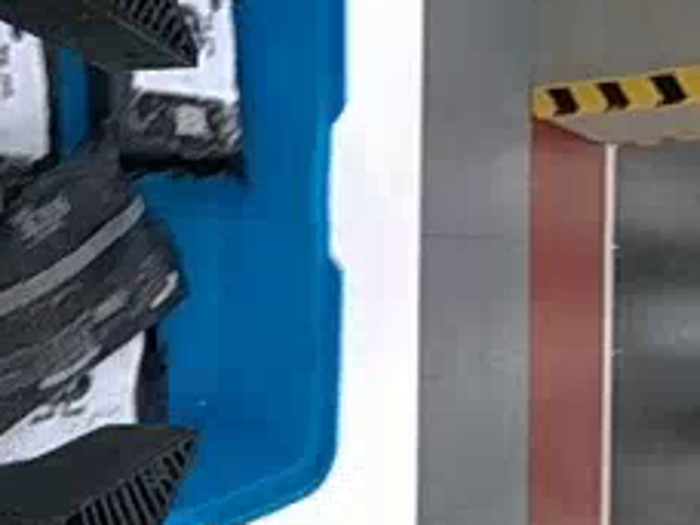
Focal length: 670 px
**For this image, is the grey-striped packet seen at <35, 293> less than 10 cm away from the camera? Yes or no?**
No

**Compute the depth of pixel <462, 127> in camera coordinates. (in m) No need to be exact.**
I'd estimate 2.07 m.

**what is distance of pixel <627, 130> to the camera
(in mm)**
The depth is 2561 mm.

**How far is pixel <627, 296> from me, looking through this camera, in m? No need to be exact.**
Roughly 3.41 m.

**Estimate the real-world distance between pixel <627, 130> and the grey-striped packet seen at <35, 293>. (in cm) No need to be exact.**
About 267 cm apart.

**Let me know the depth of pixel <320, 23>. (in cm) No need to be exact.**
Approximately 36 cm.

